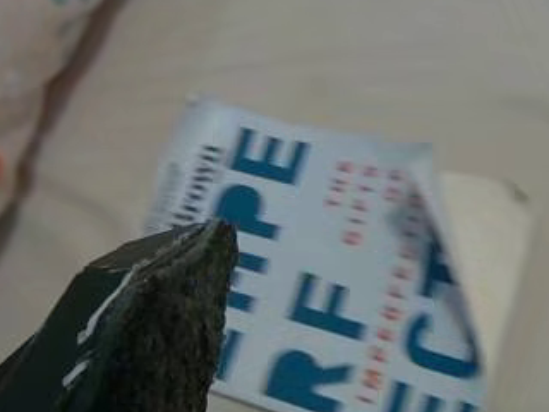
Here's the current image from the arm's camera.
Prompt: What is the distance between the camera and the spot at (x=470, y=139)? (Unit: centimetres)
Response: 38.8 centimetres

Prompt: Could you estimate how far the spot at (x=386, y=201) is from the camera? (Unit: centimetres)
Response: 34.6 centimetres

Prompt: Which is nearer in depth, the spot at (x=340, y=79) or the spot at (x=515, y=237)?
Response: the spot at (x=515, y=237)

